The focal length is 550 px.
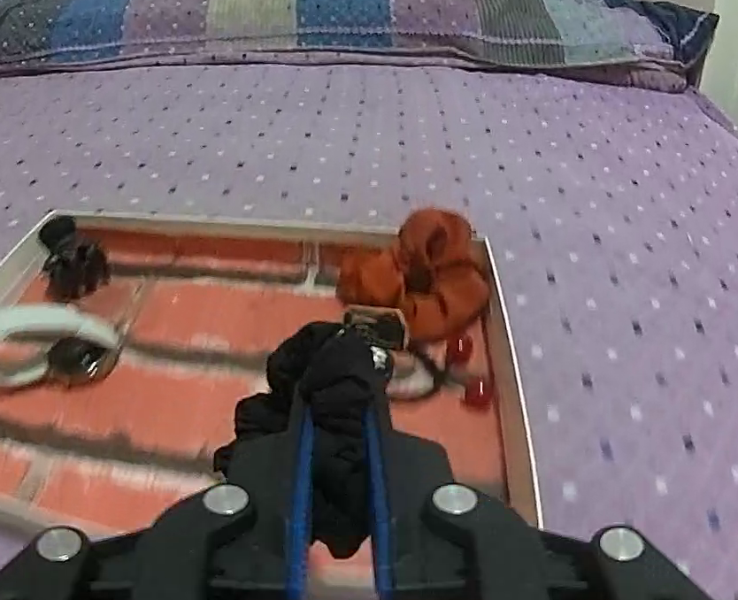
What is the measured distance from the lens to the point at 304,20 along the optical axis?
849 millimetres

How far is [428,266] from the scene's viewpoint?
33.2 cm

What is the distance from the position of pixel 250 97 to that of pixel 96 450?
582mm

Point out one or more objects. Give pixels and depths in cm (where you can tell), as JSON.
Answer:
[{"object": "black scrunchie", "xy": [334, 407], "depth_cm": 11.4}, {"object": "white band", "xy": [42, 332]}]

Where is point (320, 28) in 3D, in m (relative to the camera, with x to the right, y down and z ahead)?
(-0.079, -0.464, 0.852)

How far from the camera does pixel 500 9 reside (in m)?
0.895

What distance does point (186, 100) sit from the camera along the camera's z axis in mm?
697

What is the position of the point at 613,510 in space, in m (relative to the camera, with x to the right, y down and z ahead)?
(0.121, 0.105, 0.236)

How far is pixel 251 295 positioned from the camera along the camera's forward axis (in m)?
0.356

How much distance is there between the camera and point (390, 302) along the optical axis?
0.310 m

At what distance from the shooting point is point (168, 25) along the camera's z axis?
83.9 cm

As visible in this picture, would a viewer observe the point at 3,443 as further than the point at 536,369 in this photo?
No

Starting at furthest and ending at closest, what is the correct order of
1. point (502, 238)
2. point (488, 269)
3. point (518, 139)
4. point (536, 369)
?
point (518, 139)
point (502, 238)
point (488, 269)
point (536, 369)

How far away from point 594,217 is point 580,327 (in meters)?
0.166

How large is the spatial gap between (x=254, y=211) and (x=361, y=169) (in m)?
0.125

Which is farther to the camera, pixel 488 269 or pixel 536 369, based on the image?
pixel 488 269

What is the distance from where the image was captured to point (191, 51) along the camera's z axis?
0.849 m

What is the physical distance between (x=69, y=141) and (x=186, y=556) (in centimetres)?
64.0
